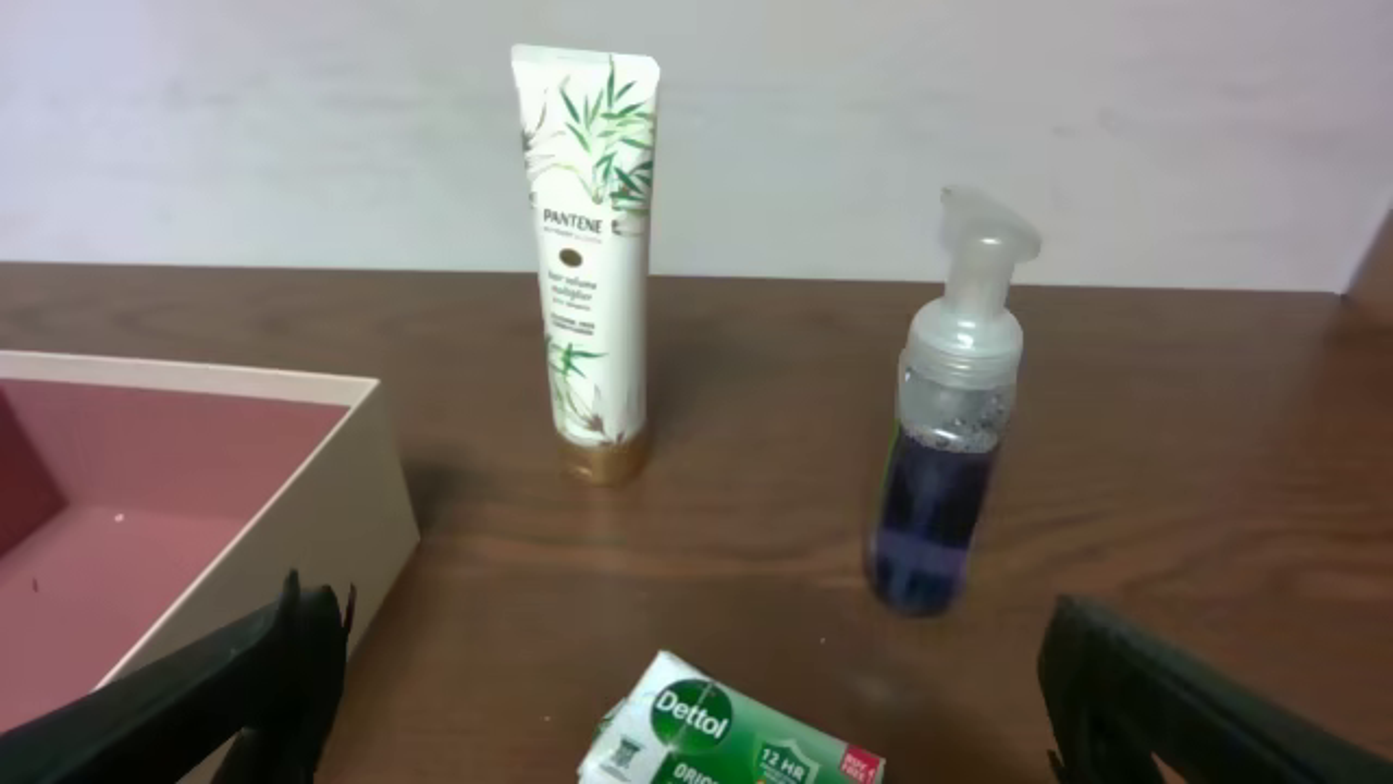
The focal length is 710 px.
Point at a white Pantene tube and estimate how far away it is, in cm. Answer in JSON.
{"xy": [588, 90], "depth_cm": 28.8}
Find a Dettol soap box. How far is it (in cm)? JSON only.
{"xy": [688, 732], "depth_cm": 22.8}
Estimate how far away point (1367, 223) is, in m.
0.564
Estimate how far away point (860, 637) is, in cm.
29.6
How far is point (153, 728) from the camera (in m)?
0.063
